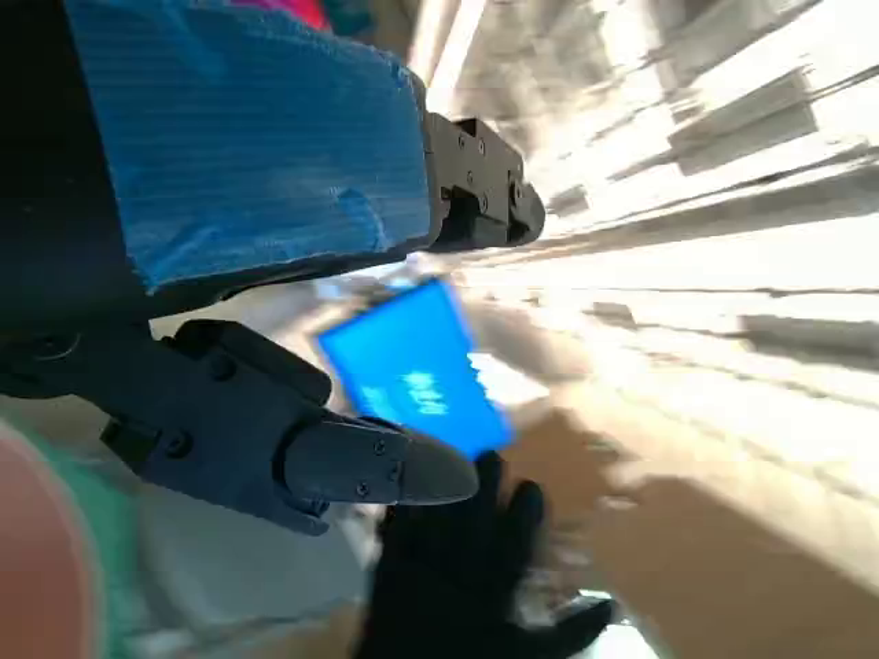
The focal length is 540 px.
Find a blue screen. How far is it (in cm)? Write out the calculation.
Pixel: (411, 371)
Edge pixels: (353, 407), (470, 358)
Size in the image = sqrt((470 - 353)^2 + (407 - 358)^2) = 127 px
Physical size ≈ 37.6 cm
Depth = focal length * physical size / size in the image = 540 * 37.6 / 127 = 159.9 cm
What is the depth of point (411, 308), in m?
1.498
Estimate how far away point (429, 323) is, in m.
1.526
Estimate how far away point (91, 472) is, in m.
0.534
